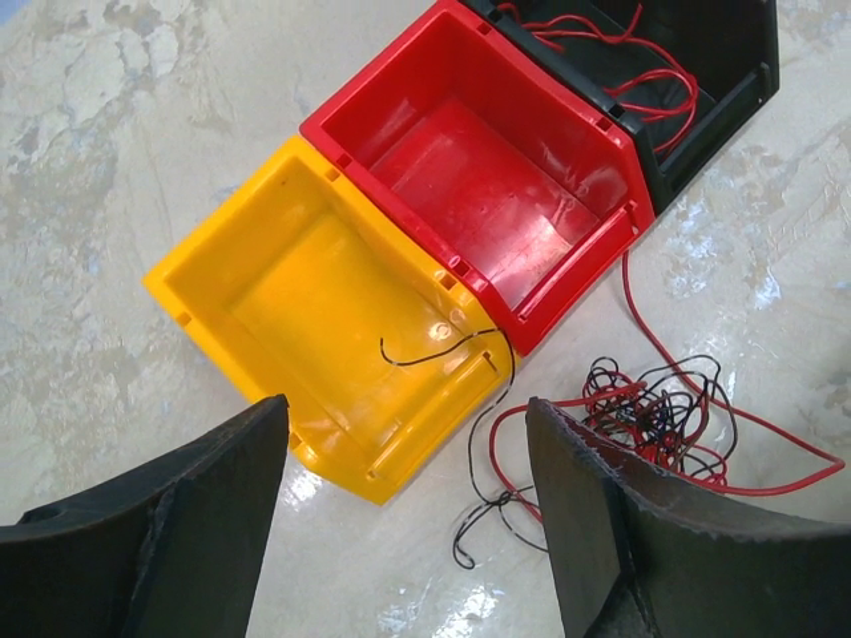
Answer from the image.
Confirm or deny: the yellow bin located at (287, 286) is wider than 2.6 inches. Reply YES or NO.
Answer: YES
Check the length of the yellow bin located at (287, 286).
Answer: About 7.1 inches
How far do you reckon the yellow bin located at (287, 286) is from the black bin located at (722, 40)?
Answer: About 12.6 inches
